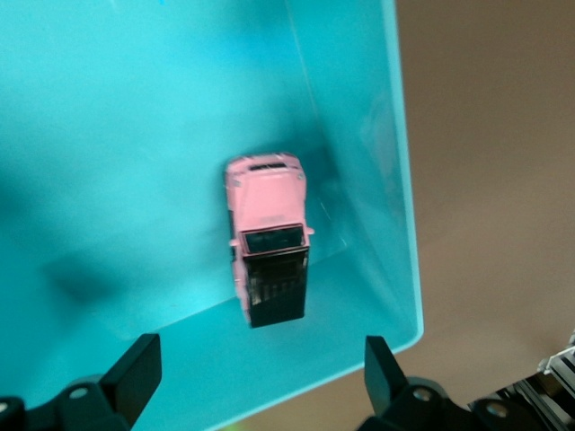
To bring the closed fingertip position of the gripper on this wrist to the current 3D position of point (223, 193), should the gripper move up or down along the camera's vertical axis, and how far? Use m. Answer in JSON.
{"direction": "up", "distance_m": 0.076}

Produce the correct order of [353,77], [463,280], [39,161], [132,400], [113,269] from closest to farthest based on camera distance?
[132,400] < [353,77] < [39,161] < [113,269] < [463,280]

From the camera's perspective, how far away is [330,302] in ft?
0.88

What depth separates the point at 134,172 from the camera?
0.21 metres

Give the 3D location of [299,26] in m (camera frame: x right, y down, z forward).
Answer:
(0.005, -0.103, 0.186)

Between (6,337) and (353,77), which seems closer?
(353,77)

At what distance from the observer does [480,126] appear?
0.25 metres

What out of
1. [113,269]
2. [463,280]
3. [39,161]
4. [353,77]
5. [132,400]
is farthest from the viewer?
[463,280]

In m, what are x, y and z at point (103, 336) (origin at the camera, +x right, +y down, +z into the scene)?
(-0.143, 0.092, 0.266)

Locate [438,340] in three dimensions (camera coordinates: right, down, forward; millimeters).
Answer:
(176, 146, 409)

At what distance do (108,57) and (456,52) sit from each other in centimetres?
20.4

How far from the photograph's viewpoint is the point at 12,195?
7.92 inches

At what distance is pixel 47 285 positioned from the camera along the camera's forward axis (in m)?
0.23

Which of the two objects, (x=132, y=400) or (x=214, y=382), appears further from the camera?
(x=214, y=382)

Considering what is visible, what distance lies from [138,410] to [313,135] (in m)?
0.18

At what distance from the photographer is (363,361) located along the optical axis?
23.2 cm

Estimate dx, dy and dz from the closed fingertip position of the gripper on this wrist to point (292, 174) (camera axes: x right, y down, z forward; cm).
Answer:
(1.2, -8.5, 4.1)

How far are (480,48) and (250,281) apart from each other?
8.17 inches

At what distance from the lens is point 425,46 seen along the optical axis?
0.689 ft

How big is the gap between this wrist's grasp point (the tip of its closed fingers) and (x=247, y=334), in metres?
0.11

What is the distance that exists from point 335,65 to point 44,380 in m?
0.26

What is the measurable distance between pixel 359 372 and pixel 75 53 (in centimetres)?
38.3

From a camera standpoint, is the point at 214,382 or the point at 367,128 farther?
the point at 214,382

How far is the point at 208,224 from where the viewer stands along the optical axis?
0.24 metres

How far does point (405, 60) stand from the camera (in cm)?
21.1

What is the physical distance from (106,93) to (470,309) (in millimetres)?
401

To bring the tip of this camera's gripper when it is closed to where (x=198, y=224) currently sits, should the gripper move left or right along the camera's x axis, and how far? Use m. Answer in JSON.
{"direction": "left", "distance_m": 0.053}
